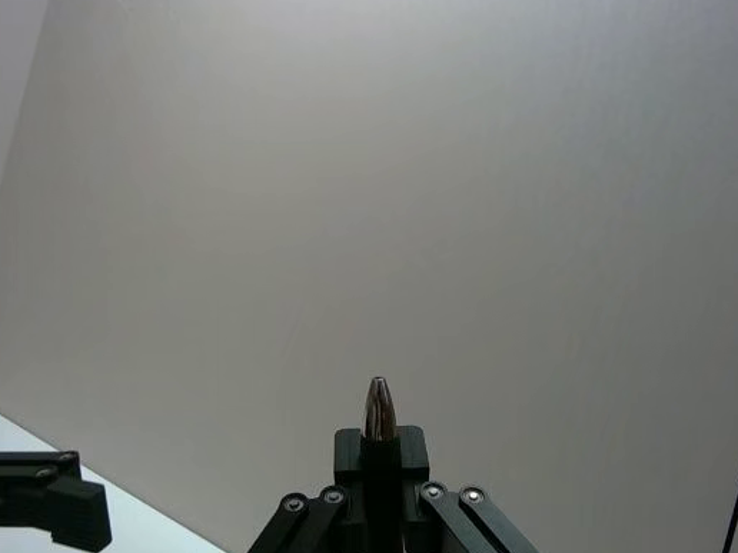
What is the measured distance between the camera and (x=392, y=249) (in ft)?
1.782

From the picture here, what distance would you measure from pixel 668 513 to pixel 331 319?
1.077ft

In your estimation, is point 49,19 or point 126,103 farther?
point 49,19

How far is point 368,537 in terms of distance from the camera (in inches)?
5.71

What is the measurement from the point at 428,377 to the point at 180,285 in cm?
31.3

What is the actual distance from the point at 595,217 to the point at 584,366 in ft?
0.405

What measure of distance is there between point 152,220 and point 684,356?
0.574 metres

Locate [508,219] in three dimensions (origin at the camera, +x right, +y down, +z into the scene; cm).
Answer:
(12.3, -5.1, 49.9)

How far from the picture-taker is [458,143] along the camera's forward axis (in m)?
0.526

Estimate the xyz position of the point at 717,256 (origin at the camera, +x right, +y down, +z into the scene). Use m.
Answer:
(0.265, -0.015, 0.427)

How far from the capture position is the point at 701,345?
1.391 ft

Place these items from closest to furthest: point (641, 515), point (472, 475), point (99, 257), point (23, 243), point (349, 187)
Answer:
point (641, 515) < point (472, 475) < point (349, 187) < point (99, 257) < point (23, 243)

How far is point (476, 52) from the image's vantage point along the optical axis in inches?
20.79

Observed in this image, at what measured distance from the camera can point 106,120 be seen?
72.8cm

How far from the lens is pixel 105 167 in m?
0.721

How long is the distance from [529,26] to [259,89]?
294 millimetres

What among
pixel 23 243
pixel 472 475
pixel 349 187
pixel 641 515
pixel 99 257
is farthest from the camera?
pixel 23 243

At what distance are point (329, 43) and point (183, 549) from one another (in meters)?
0.545

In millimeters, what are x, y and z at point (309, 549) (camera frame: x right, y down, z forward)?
(-13, 59, 120)

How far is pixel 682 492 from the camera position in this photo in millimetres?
418

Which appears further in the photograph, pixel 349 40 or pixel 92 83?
pixel 92 83

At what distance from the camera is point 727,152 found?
43.4 cm

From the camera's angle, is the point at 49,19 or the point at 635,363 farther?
the point at 49,19
